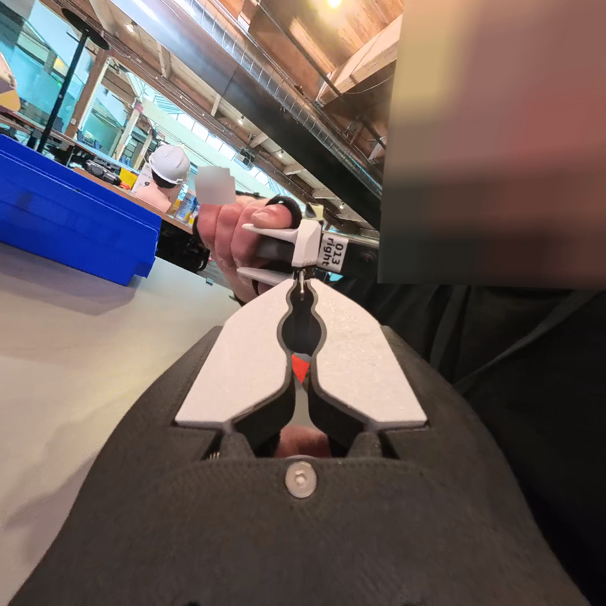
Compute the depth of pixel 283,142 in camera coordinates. 402.5 cm
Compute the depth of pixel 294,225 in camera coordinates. 20.7 cm
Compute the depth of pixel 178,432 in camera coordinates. 6.1 cm
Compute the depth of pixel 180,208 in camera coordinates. 170.2 cm
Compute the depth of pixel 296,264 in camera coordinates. 15.5 cm
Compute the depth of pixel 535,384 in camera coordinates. 21.6 cm
